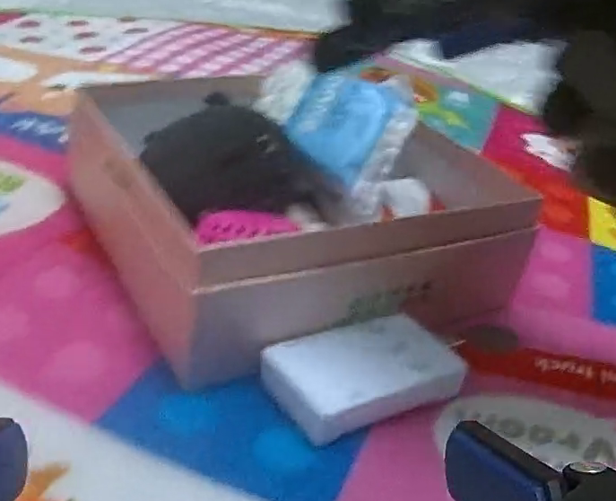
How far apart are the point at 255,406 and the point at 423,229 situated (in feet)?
0.350

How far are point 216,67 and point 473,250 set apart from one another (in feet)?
1.342

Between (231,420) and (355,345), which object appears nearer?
(231,420)

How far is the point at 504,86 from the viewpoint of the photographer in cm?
77.7

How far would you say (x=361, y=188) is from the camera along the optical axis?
0.334m

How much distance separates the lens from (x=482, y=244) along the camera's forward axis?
322 mm

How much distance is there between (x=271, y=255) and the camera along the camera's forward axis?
0.846 feet

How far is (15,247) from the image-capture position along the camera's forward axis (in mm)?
337

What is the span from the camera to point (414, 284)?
1.013 feet

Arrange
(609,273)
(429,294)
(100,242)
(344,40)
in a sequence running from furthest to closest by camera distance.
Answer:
(609,273)
(100,242)
(429,294)
(344,40)

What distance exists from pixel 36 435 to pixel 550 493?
0.641 ft

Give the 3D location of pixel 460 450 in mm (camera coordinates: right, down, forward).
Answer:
(32, 40, 131)

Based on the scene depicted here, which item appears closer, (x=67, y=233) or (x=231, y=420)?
(x=231, y=420)

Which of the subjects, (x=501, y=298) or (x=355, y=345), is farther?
(x=501, y=298)

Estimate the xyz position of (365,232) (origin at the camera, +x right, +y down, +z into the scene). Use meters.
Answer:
(0.024, -0.008, 0.278)

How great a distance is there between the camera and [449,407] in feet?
0.926

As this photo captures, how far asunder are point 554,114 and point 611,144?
0.027 meters

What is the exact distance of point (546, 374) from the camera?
31.0 centimetres

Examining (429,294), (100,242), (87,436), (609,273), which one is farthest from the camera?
(609,273)

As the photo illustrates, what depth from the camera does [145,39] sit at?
70.9cm

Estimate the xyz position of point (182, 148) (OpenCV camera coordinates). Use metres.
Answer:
(-0.062, -0.051, 0.327)

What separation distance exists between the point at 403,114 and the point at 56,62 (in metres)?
0.434
